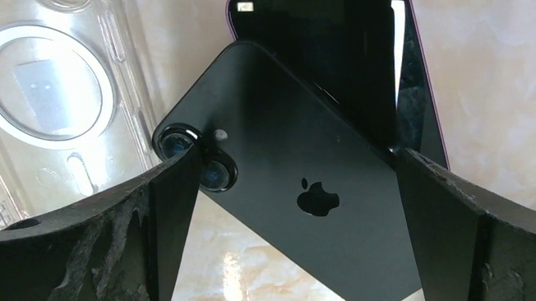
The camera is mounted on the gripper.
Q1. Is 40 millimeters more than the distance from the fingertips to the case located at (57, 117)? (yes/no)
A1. No

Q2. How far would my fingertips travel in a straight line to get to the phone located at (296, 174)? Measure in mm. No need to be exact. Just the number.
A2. 11

